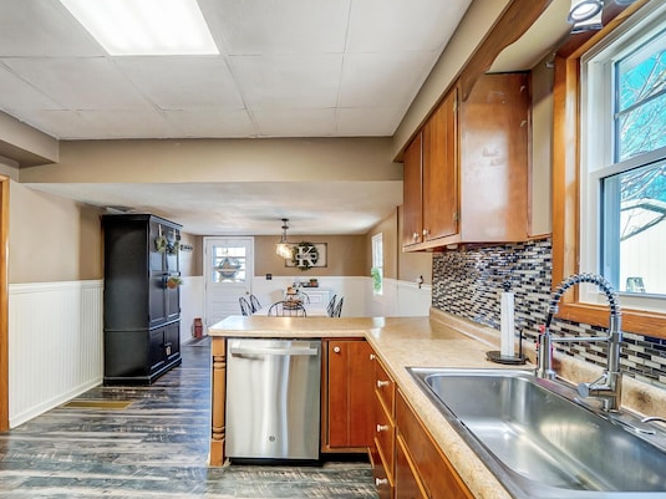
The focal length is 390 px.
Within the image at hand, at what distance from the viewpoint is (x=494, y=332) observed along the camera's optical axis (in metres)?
2.04

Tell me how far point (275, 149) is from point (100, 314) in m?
2.87

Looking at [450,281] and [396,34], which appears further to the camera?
[450,281]

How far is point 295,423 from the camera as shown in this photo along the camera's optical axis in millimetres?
2513

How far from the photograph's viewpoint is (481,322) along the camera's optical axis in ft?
7.35

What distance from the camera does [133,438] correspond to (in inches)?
112

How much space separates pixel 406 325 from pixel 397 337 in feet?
1.67

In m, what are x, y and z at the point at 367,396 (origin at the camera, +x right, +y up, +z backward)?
(0.22, -0.95, -2.53)

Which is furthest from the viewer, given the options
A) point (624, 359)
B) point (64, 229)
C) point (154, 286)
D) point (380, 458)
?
point (154, 286)

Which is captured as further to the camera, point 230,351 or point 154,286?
point 154,286

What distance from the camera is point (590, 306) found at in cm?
142

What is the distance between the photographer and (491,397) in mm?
1538

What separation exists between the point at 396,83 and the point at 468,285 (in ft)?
4.18

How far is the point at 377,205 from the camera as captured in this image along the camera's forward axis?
4.21 m

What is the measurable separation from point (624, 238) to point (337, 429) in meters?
1.93

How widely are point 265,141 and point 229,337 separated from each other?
1.52 metres

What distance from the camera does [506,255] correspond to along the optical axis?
6.66 feet

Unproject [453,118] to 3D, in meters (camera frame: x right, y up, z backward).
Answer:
(0.56, 0.61, -1.85)

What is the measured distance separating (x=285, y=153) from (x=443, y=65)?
4.74 ft

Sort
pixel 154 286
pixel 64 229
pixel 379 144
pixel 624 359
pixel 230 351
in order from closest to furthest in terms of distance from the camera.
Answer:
1. pixel 624 359
2. pixel 230 351
3. pixel 379 144
4. pixel 64 229
5. pixel 154 286

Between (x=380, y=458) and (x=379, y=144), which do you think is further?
(x=379, y=144)

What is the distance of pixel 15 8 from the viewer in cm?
146

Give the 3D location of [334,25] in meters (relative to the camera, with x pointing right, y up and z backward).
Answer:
(0.00, 0.95, -1.64)
